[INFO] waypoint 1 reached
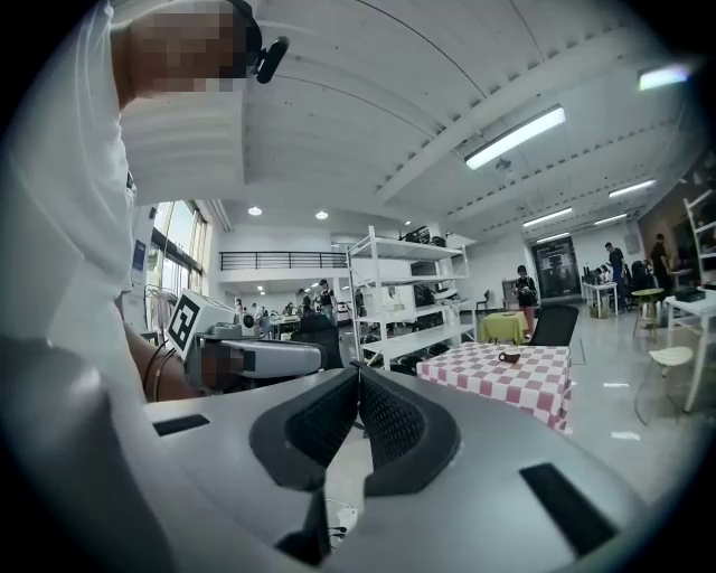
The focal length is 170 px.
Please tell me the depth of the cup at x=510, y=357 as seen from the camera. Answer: Roughly 0.71 metres.
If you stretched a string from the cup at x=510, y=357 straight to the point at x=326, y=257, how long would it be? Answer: Estimated: 8.00 metres.
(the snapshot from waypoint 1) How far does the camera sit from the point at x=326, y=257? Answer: 8.13 metres or so.
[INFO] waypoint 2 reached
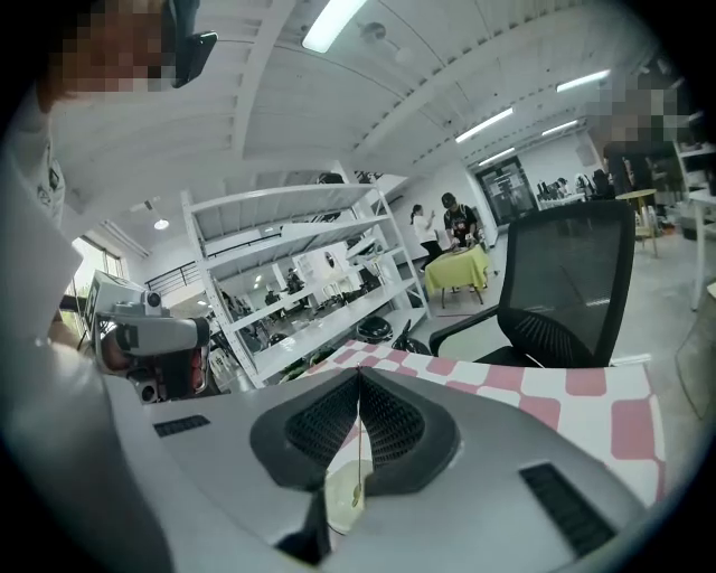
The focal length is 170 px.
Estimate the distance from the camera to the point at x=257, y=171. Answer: Approximately 1.70 metres.
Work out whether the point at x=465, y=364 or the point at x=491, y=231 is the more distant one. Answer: Farther: the point at x=491, y=231
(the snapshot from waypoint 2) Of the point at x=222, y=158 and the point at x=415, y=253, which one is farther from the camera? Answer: The point at x=415, y=253 is deeper.
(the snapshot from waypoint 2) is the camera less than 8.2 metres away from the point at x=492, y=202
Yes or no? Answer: yes
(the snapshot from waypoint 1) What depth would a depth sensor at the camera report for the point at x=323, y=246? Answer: Close to 8.11 metres.
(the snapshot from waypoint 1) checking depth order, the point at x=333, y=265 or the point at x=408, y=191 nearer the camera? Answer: That would be the point at x=408, y=191.
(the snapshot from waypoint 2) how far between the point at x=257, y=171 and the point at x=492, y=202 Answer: Around 6.68 metres, point to point.
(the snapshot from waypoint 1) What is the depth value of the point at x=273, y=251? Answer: About 7.08 metres.
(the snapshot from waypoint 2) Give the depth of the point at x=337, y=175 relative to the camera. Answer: I'd say 1.68 metres.
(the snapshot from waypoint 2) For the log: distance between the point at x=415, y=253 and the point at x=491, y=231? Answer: My estimate is 2.53 metres.
